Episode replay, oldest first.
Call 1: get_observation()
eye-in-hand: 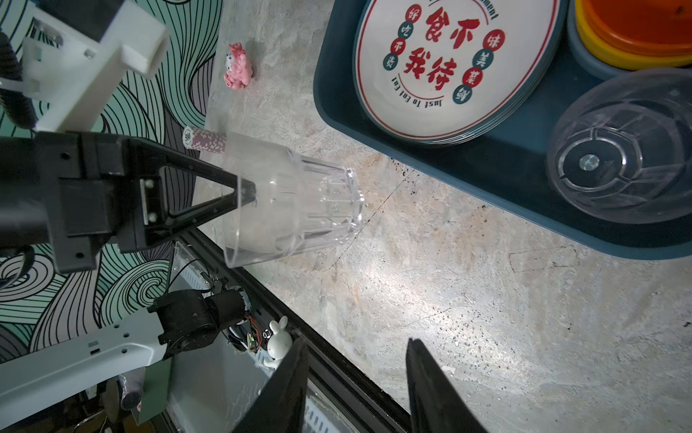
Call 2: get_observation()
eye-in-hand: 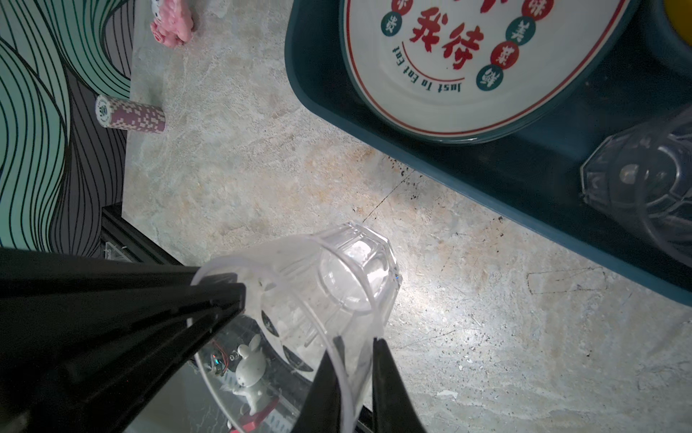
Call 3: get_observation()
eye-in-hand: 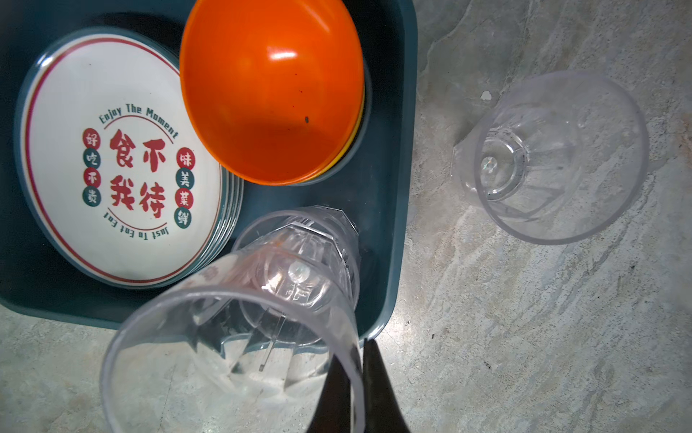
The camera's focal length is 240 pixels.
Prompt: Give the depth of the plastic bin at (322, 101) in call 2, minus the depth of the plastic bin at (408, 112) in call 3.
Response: 0.065 m

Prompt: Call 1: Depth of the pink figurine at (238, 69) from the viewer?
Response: 0.422 m

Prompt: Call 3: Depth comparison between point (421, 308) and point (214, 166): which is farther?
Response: point (421, 308)

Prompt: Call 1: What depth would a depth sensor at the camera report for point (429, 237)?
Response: 0.300 m

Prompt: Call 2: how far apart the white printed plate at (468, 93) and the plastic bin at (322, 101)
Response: 0.119 m

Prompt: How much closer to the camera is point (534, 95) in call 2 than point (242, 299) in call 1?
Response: 0.296 m

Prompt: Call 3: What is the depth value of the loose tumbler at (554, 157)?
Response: 0.208 m

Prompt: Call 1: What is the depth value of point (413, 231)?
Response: 0.310 m

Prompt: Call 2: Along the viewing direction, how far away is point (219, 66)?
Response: 0.329 m

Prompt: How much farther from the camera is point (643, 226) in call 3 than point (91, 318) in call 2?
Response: 0.141 m

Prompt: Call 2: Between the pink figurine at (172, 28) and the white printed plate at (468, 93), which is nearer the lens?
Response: the white printed plate

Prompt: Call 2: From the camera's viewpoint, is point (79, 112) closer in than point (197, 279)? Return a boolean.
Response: false

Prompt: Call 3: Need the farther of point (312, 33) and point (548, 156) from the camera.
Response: point (548, 156)

